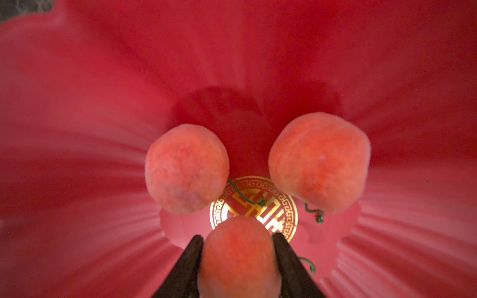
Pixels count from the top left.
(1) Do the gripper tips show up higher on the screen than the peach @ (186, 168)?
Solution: No.
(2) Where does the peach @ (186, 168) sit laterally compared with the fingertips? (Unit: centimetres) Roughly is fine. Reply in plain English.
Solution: Close to 2 cm left.
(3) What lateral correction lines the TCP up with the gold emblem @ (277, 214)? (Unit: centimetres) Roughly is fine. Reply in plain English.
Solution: Close to 3 cm right.
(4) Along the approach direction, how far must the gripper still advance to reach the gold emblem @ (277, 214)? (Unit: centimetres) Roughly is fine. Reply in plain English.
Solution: 2 cm or so.
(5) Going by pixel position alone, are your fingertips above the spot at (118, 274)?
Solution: Yes.
